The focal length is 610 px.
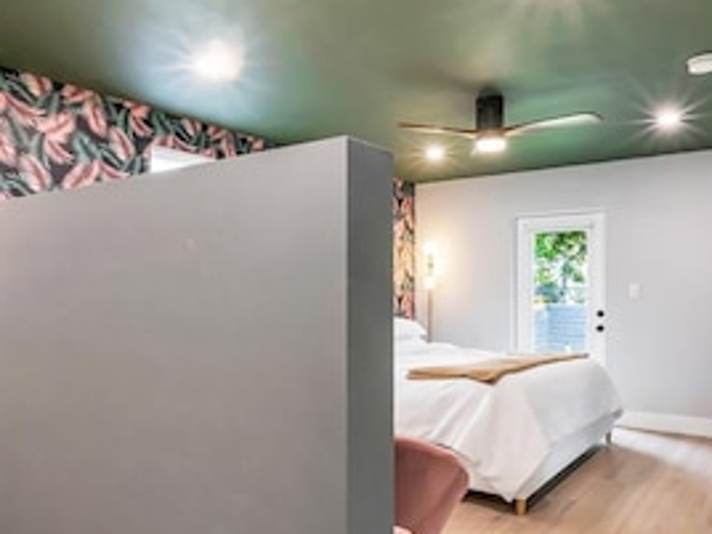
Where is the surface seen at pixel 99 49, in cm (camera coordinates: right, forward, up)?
(-131, 314, 112)

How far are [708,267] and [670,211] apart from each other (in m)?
0.59

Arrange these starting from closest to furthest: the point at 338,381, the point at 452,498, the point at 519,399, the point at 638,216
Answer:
the point at 338,381
the point at 452,498
the point at 519,399
the point at 638,216

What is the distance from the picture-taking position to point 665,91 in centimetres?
374

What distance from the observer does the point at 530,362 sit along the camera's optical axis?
164 inches

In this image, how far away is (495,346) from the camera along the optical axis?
6.58 m

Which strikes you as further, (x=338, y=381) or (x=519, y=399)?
(x=519, y=399)

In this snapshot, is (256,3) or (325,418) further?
(256,3)

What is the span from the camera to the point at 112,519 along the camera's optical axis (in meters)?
1.81

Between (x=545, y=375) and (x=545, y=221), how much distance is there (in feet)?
9.14

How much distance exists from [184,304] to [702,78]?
3319mm

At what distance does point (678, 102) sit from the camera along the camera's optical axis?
156 inches

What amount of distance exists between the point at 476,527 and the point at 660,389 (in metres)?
3.06

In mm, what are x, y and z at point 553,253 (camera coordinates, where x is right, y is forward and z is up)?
(2071, 6322, 150)

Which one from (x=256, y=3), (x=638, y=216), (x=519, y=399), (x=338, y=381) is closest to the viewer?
(x=338, y=381)

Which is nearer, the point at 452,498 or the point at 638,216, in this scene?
the point at 452,498

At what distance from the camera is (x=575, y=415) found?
3918 mm

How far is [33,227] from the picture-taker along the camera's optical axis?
6.98 ft

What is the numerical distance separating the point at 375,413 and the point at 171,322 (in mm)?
628

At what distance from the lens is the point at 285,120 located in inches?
175

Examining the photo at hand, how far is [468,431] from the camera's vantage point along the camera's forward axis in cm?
357

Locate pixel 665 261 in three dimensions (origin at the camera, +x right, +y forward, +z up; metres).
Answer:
(2.84, 5.54, 0.06)

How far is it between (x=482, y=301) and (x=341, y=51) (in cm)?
409
